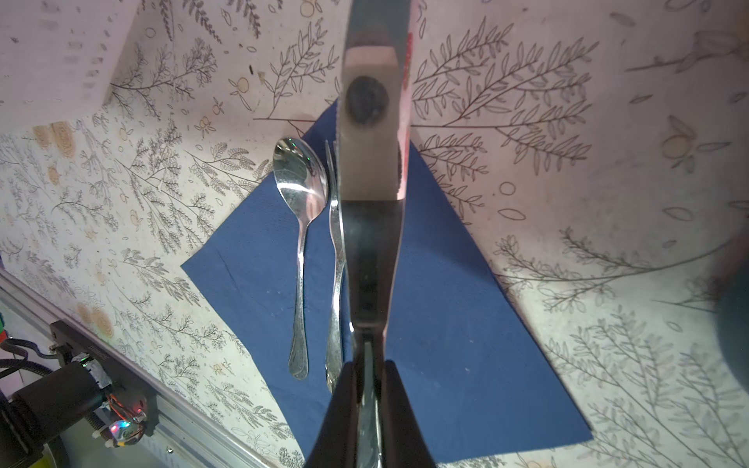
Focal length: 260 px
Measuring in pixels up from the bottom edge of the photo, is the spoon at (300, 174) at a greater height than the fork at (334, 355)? Yes.
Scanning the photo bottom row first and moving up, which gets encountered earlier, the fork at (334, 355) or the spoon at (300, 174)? The fork.
